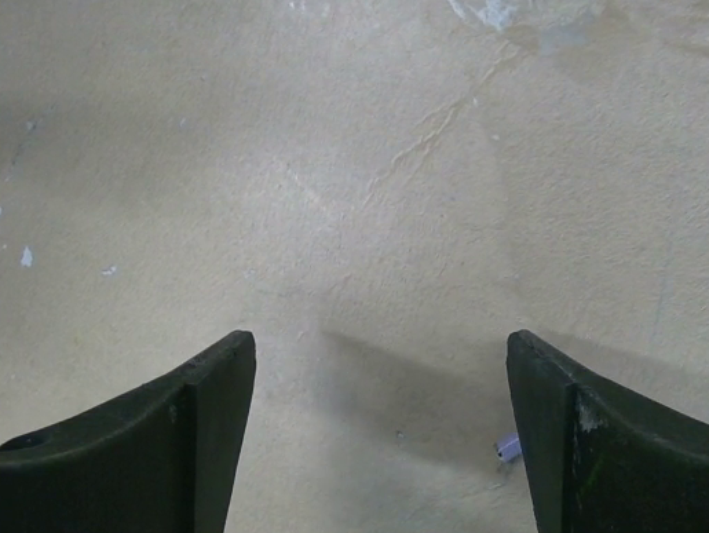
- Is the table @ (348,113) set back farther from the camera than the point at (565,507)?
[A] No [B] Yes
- B
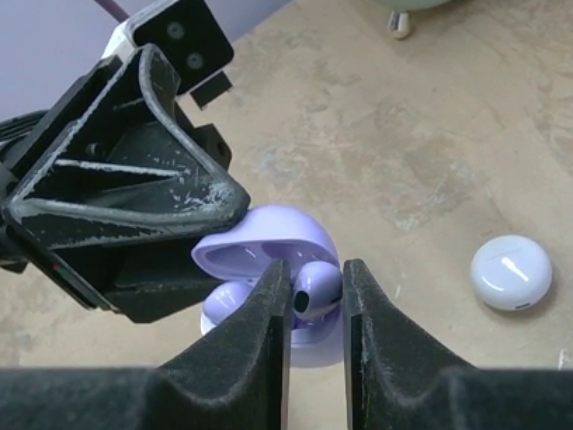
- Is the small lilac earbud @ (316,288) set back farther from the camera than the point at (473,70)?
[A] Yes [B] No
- B
